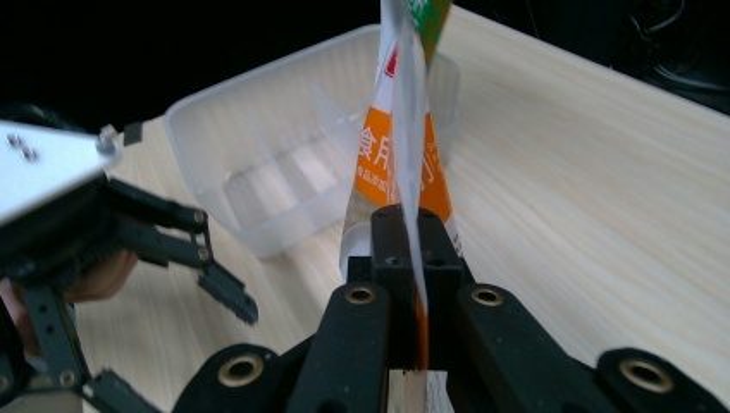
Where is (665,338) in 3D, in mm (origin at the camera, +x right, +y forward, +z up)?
(195, 241, -86)

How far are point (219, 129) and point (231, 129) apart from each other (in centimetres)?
1.2

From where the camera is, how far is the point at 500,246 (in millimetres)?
302

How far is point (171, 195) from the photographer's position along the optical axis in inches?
15.54

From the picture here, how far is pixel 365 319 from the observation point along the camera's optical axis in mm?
63

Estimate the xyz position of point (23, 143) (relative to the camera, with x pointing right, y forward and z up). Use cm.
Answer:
(-13.6, 14.8, 2.5)

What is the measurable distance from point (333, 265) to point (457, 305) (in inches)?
9.74

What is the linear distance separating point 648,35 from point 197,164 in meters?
1.60

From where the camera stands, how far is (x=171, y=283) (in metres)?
0.32

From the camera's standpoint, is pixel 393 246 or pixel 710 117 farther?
pixel 710 117

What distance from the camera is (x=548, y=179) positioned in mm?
342

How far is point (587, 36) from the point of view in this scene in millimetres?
1209

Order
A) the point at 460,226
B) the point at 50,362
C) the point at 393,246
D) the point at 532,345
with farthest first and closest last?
1. the point at 460,226
2. the point at 50,362
3. the point at 393,246
4. the point at 532,345

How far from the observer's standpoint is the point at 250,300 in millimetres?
212

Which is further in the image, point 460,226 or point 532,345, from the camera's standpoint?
point 460,226

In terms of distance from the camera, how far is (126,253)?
23.0 cm

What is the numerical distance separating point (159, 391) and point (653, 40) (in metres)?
1.75
